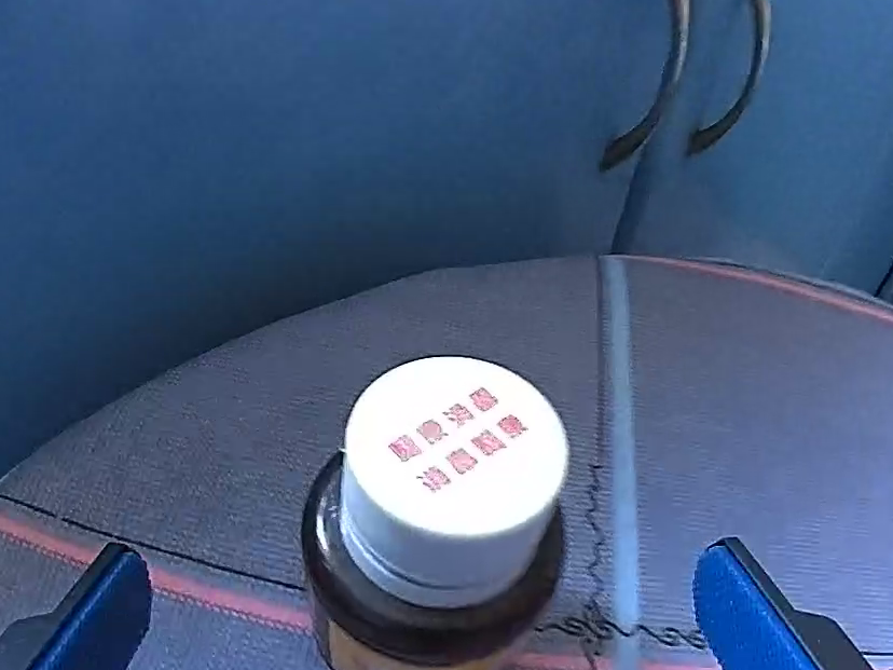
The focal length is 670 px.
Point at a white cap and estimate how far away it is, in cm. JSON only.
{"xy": [455, 453], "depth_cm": 9.0}
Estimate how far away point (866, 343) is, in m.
0.221
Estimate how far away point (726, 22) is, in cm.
26.0
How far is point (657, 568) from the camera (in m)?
0.155
